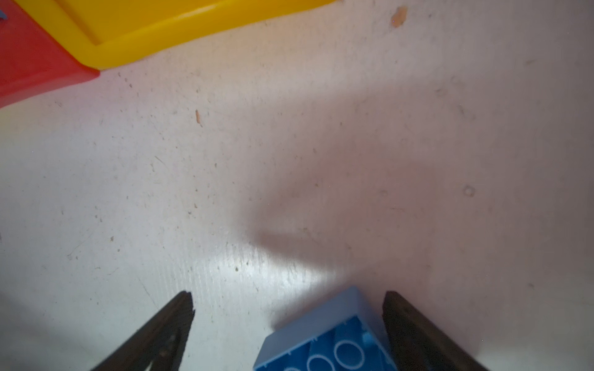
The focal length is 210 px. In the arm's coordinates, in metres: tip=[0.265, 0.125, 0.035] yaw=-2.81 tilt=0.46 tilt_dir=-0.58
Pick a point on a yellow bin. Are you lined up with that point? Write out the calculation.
Yellow bin: pixel (110, 32)
Spot straight below the gripper: (296, 273)
Error right in the image ~ -0.070 m
Error up in the image ~ 0.111 m
Image right, in the arm's axes = (cos(yaw), sin(yaw)) = (cos(-2.81), sin(-2.81)) = (-0.946, -0.326)
Image up, in the arm's axes = (-sin(yaw), cos(yaw)) = (0.326, -0.946)
Move = error right * image right + error up * image up = -0.070 * (-0.946, -0.326) + 0.111 * (0.326, -0.946) = (0.102, -0.082) m
Goal = tip + move = (0.265, 0.125) + (0.102, -0.082) = (0.367, 0.043) m
Length of the move = sqrt(0.102**2 + (-0.082)**2) = 0.131 m
Lined up (within 0.02 m)? 0.131 >= 0.02, so no
